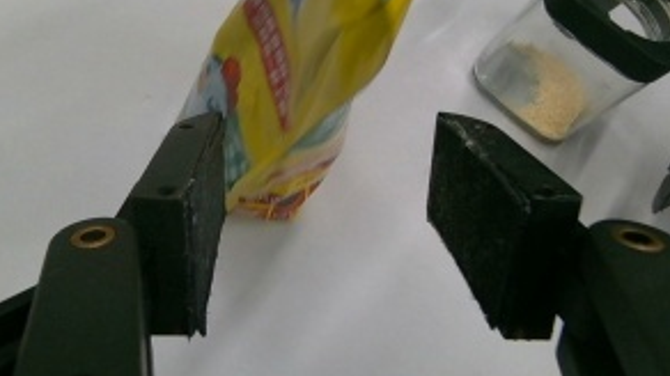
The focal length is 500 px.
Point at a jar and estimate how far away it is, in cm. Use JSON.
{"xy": [595, 40], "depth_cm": 25.2}
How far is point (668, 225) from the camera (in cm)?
31.2
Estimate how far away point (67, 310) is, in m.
0.058
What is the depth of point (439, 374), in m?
0.218
